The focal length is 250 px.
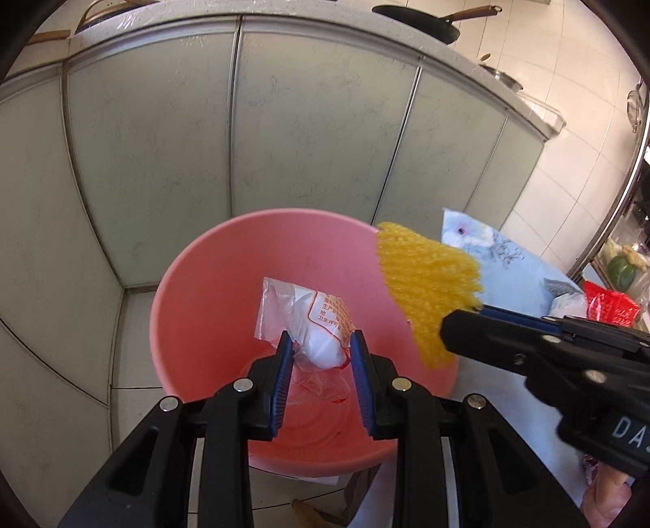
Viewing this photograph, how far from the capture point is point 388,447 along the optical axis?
0.11 m

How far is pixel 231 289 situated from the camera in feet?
0.81

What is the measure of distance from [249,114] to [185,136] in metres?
0.14

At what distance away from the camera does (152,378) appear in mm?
497

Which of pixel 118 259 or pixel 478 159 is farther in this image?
pixel 478 159

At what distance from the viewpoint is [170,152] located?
0.40m

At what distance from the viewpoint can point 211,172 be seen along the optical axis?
46.9 centimetres

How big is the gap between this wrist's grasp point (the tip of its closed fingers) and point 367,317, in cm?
15.9

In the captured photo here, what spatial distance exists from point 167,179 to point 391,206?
1.966 feet

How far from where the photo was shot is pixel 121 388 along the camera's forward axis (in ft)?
1.47

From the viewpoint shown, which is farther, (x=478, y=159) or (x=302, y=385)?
(x=478, y=159)

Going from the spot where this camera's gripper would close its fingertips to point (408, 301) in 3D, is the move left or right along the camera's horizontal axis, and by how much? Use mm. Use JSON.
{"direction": "right", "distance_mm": 40}

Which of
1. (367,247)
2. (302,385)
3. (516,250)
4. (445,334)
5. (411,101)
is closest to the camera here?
(445,334)

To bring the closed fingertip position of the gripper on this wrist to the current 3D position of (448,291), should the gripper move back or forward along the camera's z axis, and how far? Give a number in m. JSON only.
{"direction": "back", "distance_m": 0.033}

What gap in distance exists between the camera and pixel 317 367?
11.8 cm

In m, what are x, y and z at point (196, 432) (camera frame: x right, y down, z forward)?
(-0.041, 0.052, 0.063)

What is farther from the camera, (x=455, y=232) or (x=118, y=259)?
(x=118, y=259)

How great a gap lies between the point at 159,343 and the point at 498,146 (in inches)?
38.71

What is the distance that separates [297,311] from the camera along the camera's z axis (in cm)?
11.6

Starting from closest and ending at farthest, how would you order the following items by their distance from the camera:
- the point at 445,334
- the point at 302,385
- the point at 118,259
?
the point at 445,334 → the point at 302,385 → the point at 118,259

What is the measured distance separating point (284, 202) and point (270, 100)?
0.25 m

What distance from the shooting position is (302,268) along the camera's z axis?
0.28 metres

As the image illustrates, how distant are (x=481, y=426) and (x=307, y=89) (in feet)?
1.79

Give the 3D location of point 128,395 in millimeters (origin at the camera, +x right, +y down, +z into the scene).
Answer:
(-502, 310, 444)

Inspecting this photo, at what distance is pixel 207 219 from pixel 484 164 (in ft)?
2.88

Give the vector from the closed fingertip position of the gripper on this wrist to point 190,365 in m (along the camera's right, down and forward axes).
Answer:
(-0.098, 0.032, 0.028)

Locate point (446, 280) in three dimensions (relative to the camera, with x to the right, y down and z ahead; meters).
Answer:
(0.054, 0.002, 0.100)
